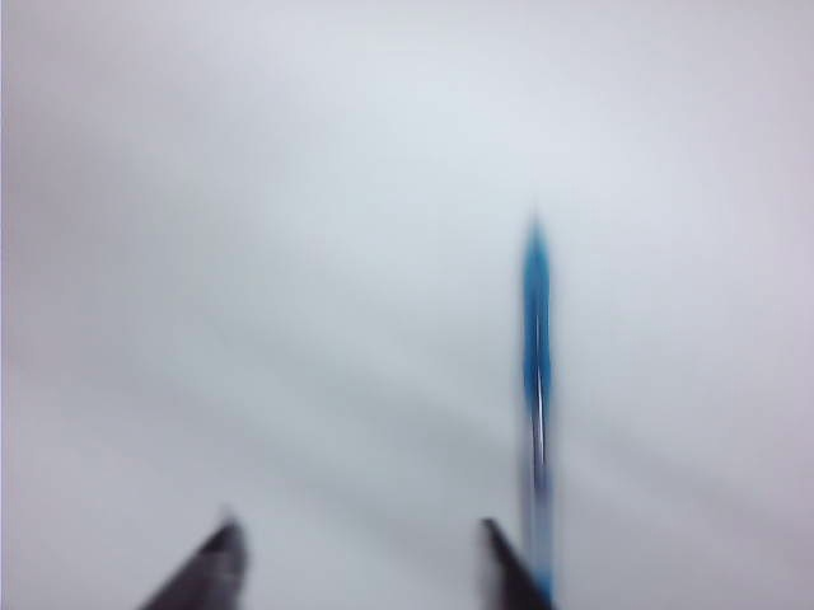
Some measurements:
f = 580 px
<question>The gripper needs to line up with the pen at (537,408); what side-to-side move does that take? Tell me briefly.</question>
<answer>Around 0.053m right.</answer>
<question>Please report the distance between the lens and the pen at (537,408). Tell me briefly.</question>
<answer>The depth is 0.219m.</answer>
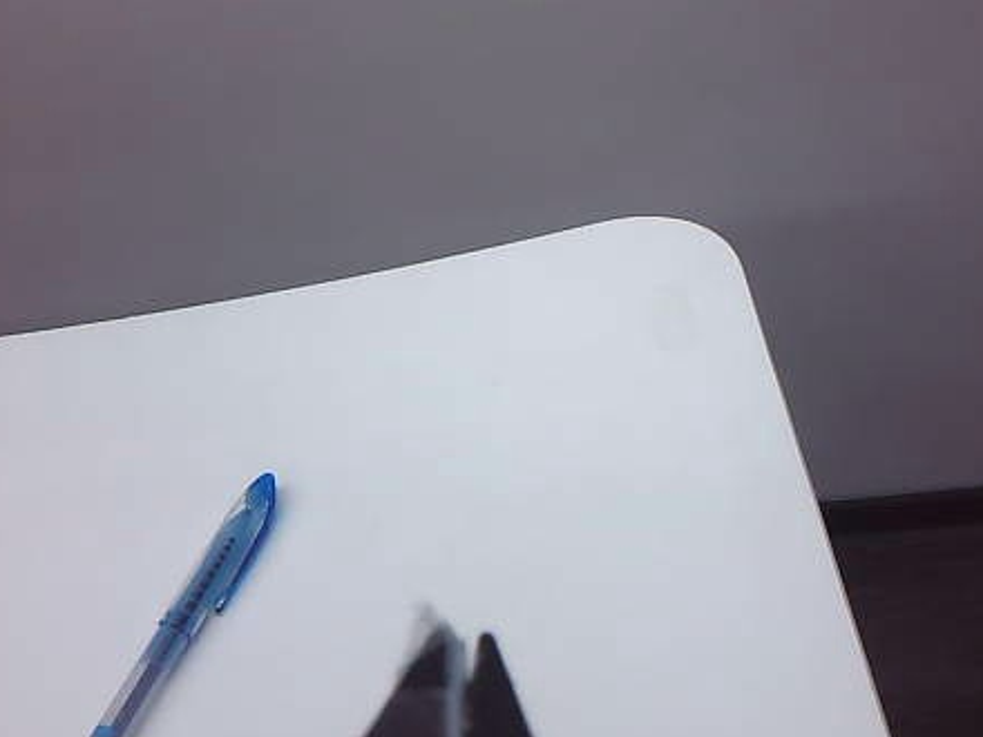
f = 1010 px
<question>The gripper needs to line up with the pen at (177,628); what side-to-side move does that take? Tell me briefly.</question>
<answer>Around 0.121m left.</answer>
<question>Please report the distance between the lens and the pen at (177,628). Tell me briefly.</question>
<answer>The depth is 0.339m.</answer>
